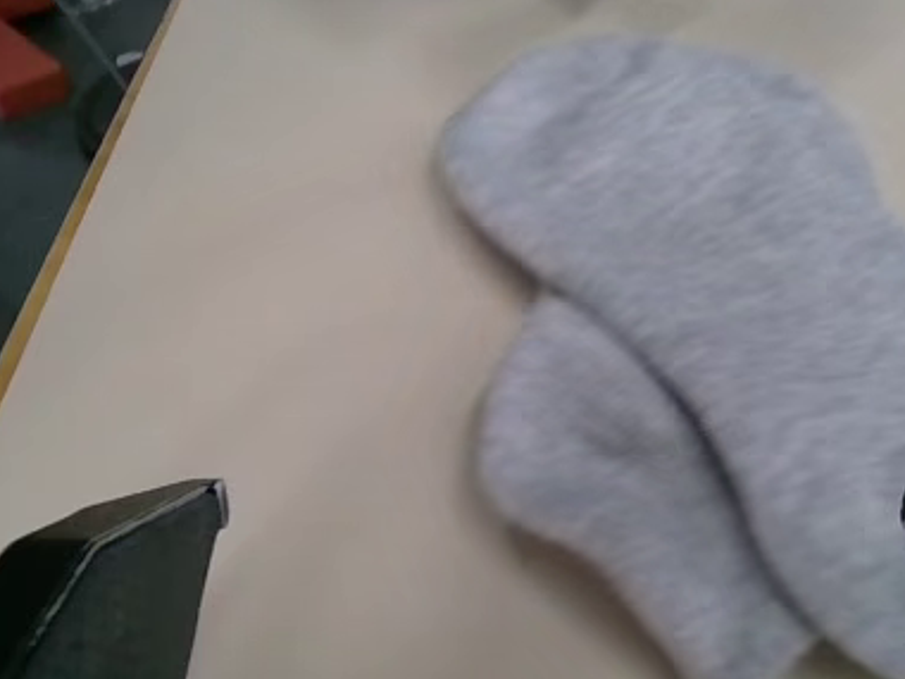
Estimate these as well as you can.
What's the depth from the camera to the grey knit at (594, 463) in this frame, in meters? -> Approximately 0.15 m.
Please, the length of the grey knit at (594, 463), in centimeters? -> close to 7 cm
